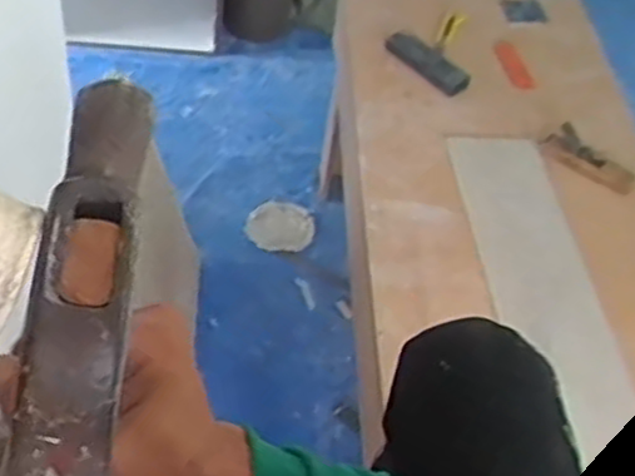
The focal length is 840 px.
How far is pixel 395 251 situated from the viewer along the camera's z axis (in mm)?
1515

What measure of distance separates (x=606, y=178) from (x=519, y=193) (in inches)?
7.04

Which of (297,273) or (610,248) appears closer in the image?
(610,248)

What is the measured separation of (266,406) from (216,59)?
1.379 m

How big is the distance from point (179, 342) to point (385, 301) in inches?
40.85

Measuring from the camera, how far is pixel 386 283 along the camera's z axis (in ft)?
4.706

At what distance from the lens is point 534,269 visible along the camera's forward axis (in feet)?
5.190

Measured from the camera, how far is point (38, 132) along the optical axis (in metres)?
1.206

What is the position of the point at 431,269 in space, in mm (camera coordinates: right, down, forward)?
(204, 57, 1515)

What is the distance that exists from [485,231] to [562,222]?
6.69 inches

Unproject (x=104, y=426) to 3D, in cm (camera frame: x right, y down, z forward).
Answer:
(-5.2, 4.6, 20.3)

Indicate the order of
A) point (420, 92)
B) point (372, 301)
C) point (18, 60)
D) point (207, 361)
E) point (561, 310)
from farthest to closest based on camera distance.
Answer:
point (207, 361) > point (420, 92) > point (561, 310) > point (372, 301) > point (18, 60)

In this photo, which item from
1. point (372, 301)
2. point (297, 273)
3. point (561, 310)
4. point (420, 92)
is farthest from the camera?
point (297, 273)

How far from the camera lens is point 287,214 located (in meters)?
2.472

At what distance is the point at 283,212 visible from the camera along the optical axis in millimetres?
2491

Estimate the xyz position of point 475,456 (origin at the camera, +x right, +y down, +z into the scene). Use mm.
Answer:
(136, 189, 731)

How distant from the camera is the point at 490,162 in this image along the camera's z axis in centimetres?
173.6

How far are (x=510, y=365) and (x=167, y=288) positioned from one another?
150.3 centimetres

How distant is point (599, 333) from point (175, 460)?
130.9 cm

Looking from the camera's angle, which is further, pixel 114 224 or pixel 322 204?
pixel 322 204

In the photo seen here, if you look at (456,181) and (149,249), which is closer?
(456,181)

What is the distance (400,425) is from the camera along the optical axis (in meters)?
0.732

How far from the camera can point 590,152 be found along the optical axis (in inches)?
67.66
